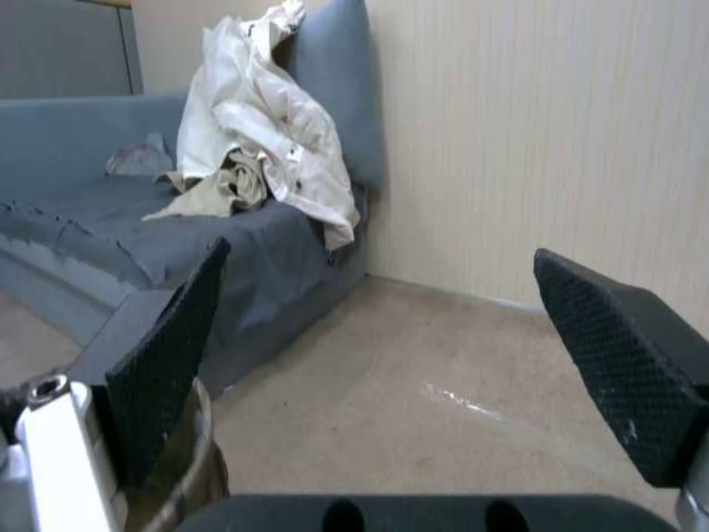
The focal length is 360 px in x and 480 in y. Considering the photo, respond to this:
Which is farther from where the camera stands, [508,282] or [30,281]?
[30,281]

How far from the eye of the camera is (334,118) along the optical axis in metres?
1.058

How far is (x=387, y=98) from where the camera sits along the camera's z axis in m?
1.126

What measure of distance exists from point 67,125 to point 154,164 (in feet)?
1.194

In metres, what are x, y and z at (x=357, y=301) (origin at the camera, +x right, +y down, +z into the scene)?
(0.003, 0.081, 1.161)

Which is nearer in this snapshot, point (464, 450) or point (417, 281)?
point (464, 450)

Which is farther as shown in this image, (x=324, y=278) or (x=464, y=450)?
(x=324, y=278)

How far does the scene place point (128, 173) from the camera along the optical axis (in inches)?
58.75

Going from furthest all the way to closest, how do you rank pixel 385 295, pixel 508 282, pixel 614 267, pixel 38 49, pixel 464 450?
pixel 38 49 > pixel 385 295 > pixel 508 282 > pixel 614 267 > pixel 464 450

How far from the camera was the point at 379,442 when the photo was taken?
26.82 inches

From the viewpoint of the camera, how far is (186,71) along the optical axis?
1638 millimetres

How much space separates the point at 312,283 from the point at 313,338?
0.408 ft

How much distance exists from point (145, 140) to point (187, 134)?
1.991 feet

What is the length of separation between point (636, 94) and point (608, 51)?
9.8cm

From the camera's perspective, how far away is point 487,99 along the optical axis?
976 mm

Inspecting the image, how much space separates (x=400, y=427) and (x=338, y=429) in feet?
0.401

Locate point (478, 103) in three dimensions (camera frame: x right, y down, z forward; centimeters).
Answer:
(33.8, -34.0, 99.0)

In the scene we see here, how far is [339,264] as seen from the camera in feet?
3.491

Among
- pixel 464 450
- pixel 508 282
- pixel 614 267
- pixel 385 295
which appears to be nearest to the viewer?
pixel 464 450

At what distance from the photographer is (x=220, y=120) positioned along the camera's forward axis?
1.030m

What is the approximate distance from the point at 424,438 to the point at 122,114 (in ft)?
5.529

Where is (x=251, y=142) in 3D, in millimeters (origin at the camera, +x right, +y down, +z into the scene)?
(-281, -252, 971)

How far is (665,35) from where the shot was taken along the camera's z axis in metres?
0.764
